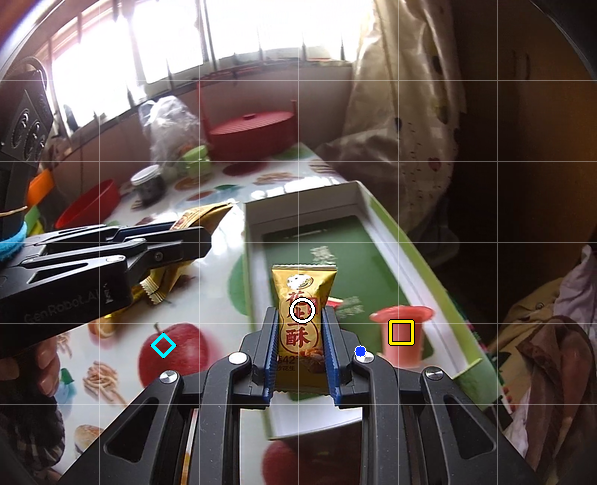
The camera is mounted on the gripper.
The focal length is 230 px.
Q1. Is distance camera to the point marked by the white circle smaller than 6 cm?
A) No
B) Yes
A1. A

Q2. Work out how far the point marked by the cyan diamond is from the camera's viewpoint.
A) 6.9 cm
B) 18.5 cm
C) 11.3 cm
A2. B

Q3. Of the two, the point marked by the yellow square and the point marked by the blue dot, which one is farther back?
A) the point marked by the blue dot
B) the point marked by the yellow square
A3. B

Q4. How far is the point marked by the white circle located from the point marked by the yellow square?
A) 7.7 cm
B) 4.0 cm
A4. A

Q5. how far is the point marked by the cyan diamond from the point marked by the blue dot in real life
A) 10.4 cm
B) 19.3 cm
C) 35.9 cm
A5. B

